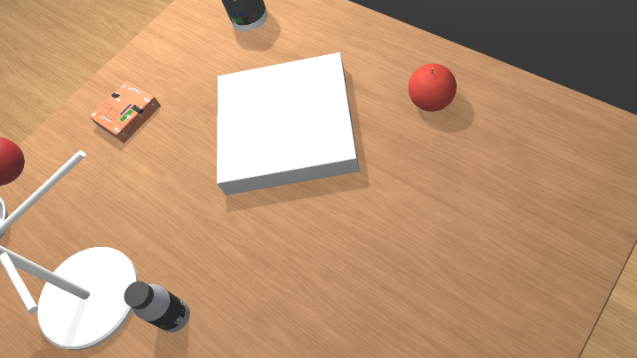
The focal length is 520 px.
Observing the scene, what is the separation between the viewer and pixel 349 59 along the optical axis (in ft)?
2.831

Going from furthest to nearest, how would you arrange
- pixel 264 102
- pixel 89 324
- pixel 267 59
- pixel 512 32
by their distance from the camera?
pixel 512 32 > pixel 267 59 > pixel 264 102 > pixel 89 324

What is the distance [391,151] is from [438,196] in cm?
10.0

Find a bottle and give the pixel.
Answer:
(157,306)

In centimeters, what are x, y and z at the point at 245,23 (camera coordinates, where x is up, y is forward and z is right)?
(27.6, 92.3, -12.9)

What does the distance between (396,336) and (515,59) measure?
678 mm

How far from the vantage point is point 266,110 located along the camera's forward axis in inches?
31.29

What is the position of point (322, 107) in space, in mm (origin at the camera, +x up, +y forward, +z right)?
(106, 777, 7)

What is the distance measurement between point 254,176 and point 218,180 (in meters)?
0.053

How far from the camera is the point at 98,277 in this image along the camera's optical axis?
741mm

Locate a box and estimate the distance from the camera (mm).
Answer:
(284, 125), 775 mm

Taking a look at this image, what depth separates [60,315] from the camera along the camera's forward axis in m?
0.724

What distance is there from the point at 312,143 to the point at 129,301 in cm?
31.4

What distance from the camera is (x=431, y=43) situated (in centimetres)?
84.7

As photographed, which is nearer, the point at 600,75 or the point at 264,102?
the point at 264,102

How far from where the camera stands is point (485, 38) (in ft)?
3.476

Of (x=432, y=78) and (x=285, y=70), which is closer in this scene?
(x=432, y=78)

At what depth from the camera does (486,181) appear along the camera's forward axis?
712mm

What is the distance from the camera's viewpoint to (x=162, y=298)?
637mm
